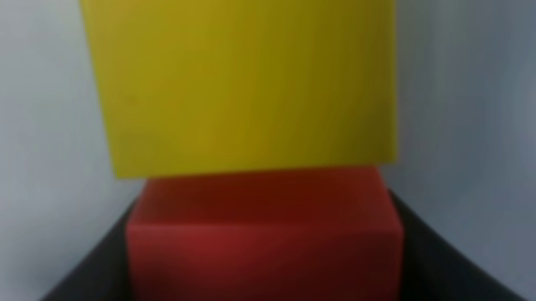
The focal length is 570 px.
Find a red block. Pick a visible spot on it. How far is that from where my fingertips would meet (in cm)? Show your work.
Where the fingertips would meet: at (250, 219), depth ≈ 12.0 cm
Red block: at (265, 235), depth ≈ 9.4 cm
Ahead = object depth - fingertip depth = 9.4 - 12.0 = -2.6 cm
Right of the fingertips ≈ 0.2 cm
Down from the fingertips ≈ -0.4 cm
Distance = √(ahead² + right² + down²) = √((-2.6)² + 0.2² + (-0.4)²) = 2.6 cm
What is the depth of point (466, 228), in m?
0.10
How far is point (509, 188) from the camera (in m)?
0.12
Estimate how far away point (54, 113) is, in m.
0.12
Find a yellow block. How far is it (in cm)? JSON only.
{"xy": [231, 21], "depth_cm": 7.6}
